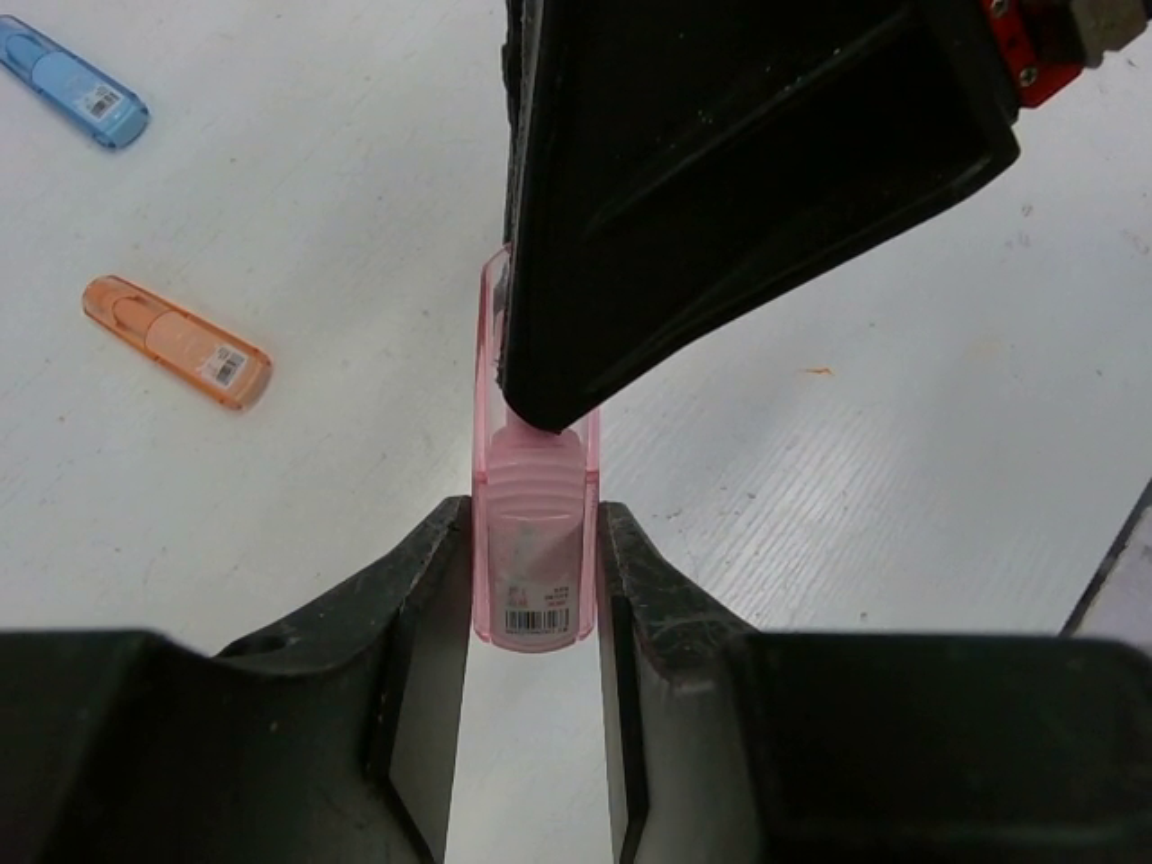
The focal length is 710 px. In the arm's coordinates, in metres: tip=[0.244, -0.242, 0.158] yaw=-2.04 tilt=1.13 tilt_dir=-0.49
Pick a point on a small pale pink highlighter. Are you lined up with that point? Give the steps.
Small pale pink highlighter: pixel (533, 477)
Where the gripper would land if lowered straight down: (537, 518)
Offset right in the picture: about -0.001 m
Offset up in the picture: about 0.006 m
Picture right, in the arm's axes = (cos(yaw), sin(yaw)) = (cos(-2.04), sin(-2.04)) = (-0.452, -0.892)
Picture up, in the arm's axes = (-sin(yaw), cos(yaw)) = (0.892, -0.452)
Move = offset right * picture right + offset up * picture up = -0.001 * (-0.452, -0.892) + 0.006 * (0.892, -0.452) = (0.006, -0.002) m
Target = tip + move = (0.244, -0.242) + (0.006, -0.002) = (0.250, -0.244) m
Length of the move = sqrt(0.006^2 + (-0.002)^2) = 0.006 m
Lined up (within 0.02 m)? 0.006 < 0.02, so yes
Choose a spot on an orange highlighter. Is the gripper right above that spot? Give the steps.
Orange highlighter: pixel (225, 368)
Where the gripper would land if lowered straight down: (537, 518)
Offset right in the picture: about -0.127 m
Offset up in the picture: about 0.077 m
Picture right, in the arm's axes = (cos(yaw), sin(yaw)) = (cos(-2.04), sin(-2.04)) = (-0.452, -0.892)
Picture up, in the arm's axes = (-sin(yaw), cos(yaw)) = (0.892, -0.452)
Move = offset right * picture right + offset up * picture up = -0.127 * (-0.452, -0.892) + 0.077 * (0.892, -0.452) = (0.126, 0.078) m
Target = tip + move = (0.244, -0.242) + (0.126, 0.078) = (0.370, -0.164) m
Length of the move = sqrt(0.126^2 + 0.078^2) = 0.148 m
Lined up (within 0.02 m)? 0.148 >= 0.02, so no
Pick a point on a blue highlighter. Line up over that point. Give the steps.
Blue highlighter: pixel (94, 99)
Where the gripper would land if lowered straight down: (537, 518)
Offset right in the picture: about -0.197 m
Offset up in the picture: about 0.198 m
Picture right, in the arm's axes = (cos(yaw), sin(yaw)) = (cos(-2.04), sin(-2.04)) = (-0.452, -0.892)
Picture up, in the arm's axes = (-sin(yaw), cos(yaw)) = (0.892, -0.452)
Move = offset right * picture right + offset up * picture up = -0.197 * (-0.452, -0.892) + 0.198 * (0.892, -0.452) = (0.266, 0.086) m
Target = tip + move = (0.244, -0.242) + (0.266, 0.086) = (0.510, -0.156) m
Length of the move = sqrt(0.266^2 + 0.086^2) = 0.280 m
Already lined up (within 0.02 m)? 0.280 >= 0.02, so no
